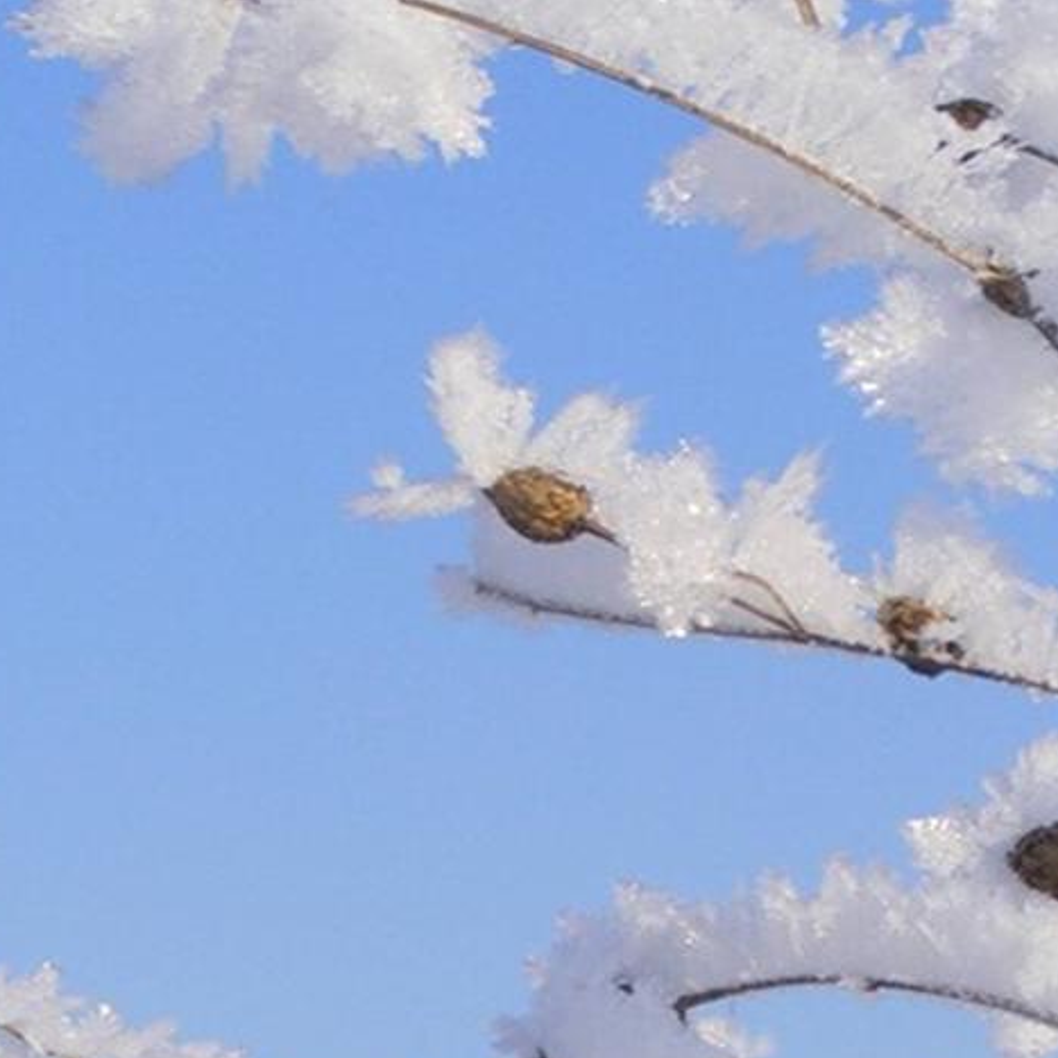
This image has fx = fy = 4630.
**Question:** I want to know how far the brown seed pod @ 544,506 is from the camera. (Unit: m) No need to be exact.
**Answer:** 0.54 m or so.

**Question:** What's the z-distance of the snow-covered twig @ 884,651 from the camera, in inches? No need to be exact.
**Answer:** Estimated at 21 in.

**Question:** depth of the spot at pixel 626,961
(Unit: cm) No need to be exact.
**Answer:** 61 cm or so.

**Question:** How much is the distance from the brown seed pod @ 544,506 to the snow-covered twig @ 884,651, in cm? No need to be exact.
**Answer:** Close to 4 cm.

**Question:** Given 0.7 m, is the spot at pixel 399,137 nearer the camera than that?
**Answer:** Yes.

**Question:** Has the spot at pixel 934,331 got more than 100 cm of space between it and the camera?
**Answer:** No.

